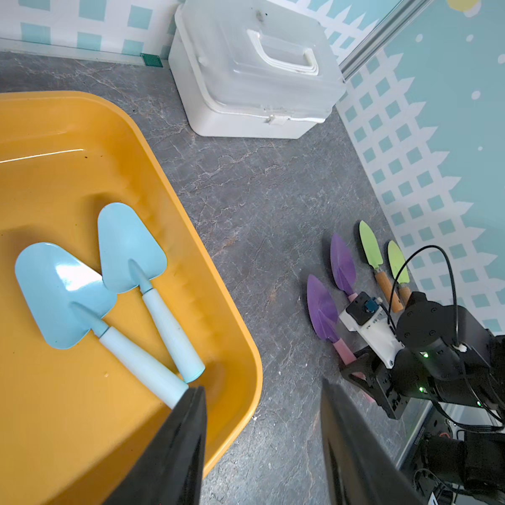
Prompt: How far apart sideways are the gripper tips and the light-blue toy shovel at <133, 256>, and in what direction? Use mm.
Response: Just about 145 millimetres left.

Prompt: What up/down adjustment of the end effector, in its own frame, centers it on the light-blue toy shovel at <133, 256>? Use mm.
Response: Shift 70 millimetres down.

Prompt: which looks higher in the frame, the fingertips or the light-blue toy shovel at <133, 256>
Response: In the frame, the light-blue toy shovel at <133, 256> appears higher than the fingertips.

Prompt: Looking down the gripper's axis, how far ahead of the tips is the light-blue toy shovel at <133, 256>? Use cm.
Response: 22.3 centimetres from the fingertips.

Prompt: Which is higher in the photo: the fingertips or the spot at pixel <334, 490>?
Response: In the photo, the fingertips appear higher than the spot at pixel <334, 490>.

